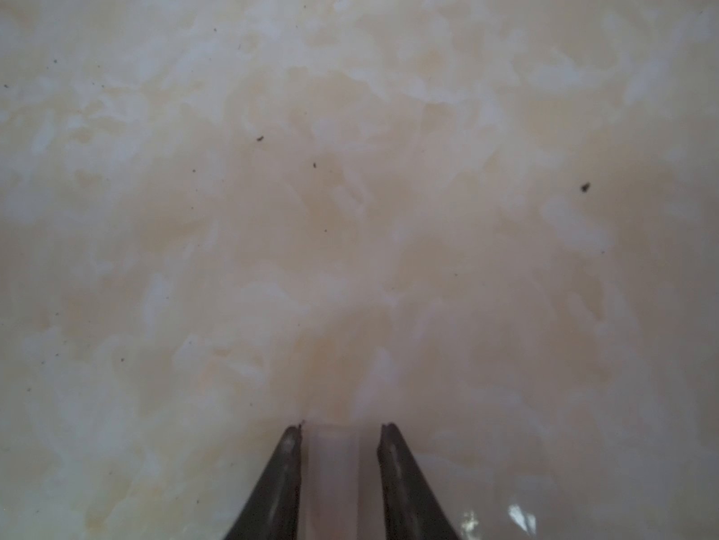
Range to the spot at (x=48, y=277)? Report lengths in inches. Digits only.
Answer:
4.2
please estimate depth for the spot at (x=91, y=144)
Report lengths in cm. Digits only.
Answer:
11.6
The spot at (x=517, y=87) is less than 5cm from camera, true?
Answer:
no
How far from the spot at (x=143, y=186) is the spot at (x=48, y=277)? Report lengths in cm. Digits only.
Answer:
4.7
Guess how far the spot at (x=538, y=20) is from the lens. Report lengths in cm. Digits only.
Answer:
12.7
